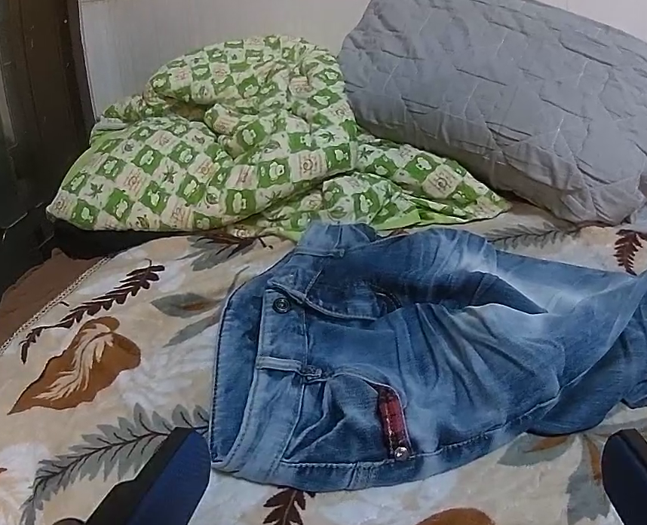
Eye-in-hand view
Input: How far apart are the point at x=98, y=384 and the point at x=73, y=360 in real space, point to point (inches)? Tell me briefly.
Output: The point at x=98, y=384 and the point at x=73, y=360 sit about 2.4 inches from each other.
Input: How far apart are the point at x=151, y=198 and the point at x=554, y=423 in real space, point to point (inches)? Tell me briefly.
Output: The point at x=151, y=198 and the point at x=554, y=423 sit about 23.1 inches from each other.
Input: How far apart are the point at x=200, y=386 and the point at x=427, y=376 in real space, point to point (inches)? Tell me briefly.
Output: The point at x=200, y=386 and the point at x=427, y=376 sit about 7.8 inches from each other.
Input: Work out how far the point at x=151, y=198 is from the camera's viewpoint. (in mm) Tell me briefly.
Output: In this image, the depth of the point at x=151, y=198 is roughly 643 millimetres.
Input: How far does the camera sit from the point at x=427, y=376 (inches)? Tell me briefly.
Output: The distance between the lens and the point at x=427, y=376 is 13.7 inches.
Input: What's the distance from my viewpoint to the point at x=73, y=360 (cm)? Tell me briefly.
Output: From the lens, the point at x=73, y=360 is about 42.6 centimetres away.
